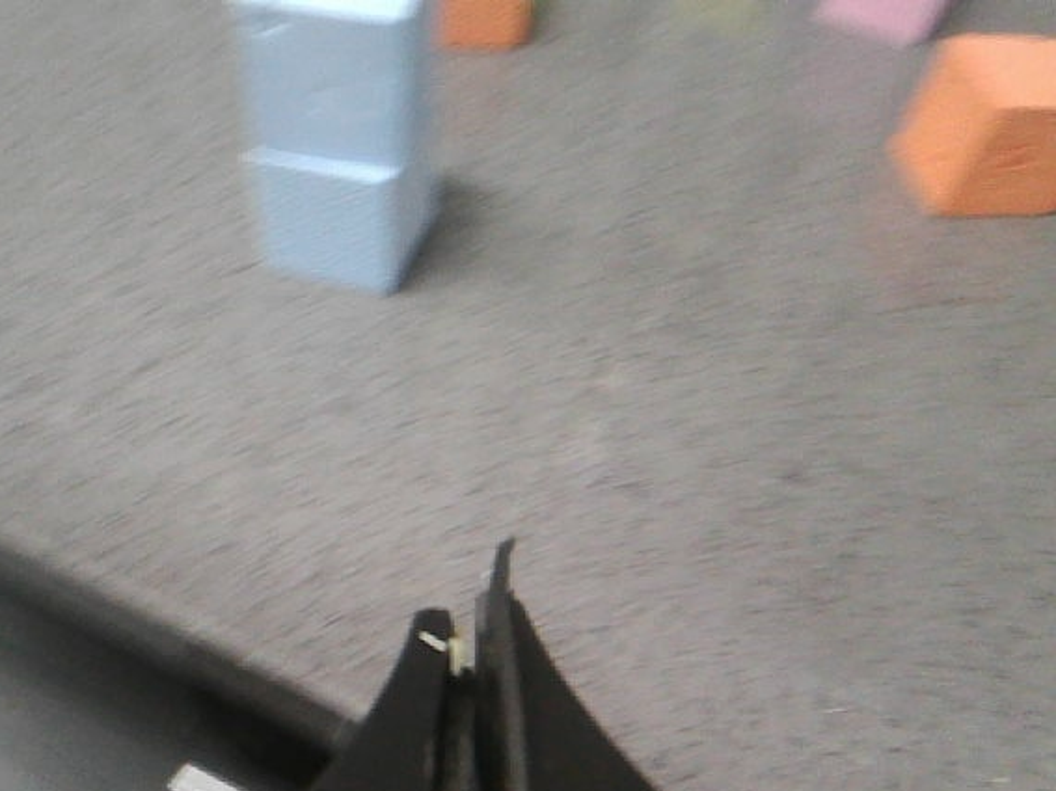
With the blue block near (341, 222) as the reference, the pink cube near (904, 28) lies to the right in the picture.
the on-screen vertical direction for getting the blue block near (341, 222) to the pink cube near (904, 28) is up
